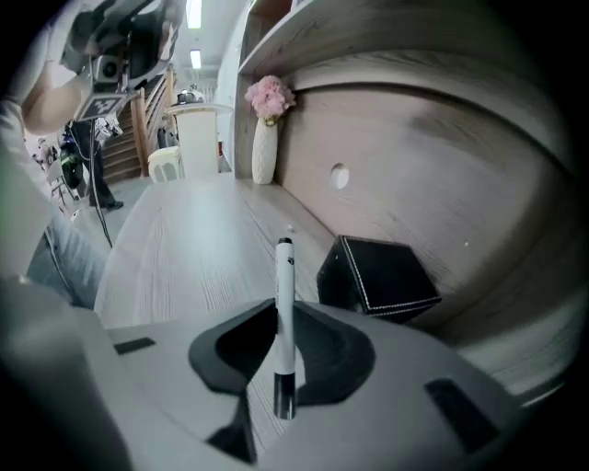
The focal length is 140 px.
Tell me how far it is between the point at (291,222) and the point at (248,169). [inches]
roughly 11.1 inches
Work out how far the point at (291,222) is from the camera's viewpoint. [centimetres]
roughly 30.3 centimetres
